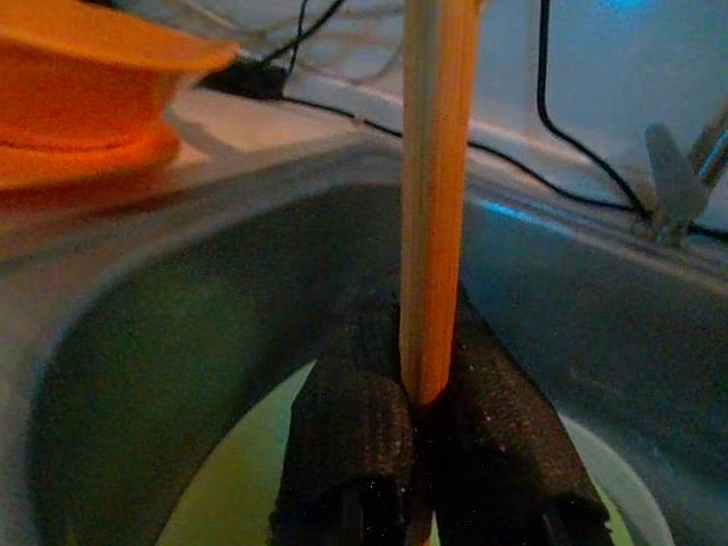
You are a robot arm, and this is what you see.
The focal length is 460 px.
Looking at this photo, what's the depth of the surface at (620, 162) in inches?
15.3
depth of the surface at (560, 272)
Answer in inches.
14.0
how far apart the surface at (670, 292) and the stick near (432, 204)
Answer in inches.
13.7
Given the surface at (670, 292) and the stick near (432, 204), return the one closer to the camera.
stick near (432, 204)
